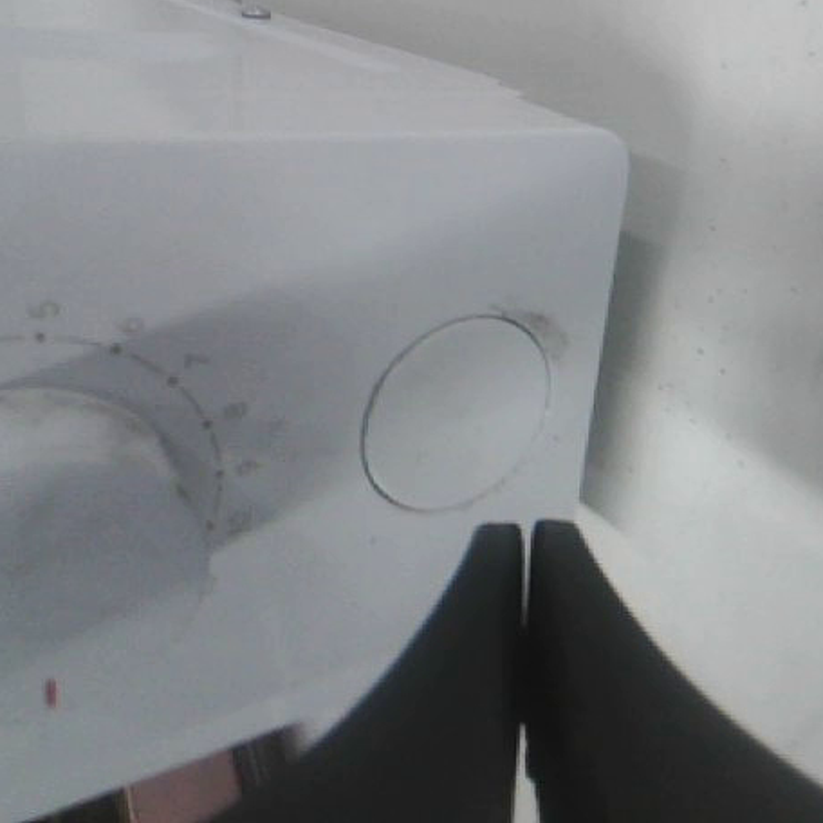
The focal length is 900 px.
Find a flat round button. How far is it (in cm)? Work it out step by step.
Position in the image: (459, 412)
Endpoints: (363, 468), (548, 362)
Span in pixels = √((548 - 363)² + (468 - 362)²) = 213 px
True span ≈ 3.5 cm
Distance from the camera = focal length × true span / span in pixels = 900 × 3.5 / 213 = 14.8 cm
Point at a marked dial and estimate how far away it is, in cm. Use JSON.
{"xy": [58, 499], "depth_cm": 9.7}
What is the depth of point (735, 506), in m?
0.160
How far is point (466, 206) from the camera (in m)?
0.131
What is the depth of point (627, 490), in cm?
18.5
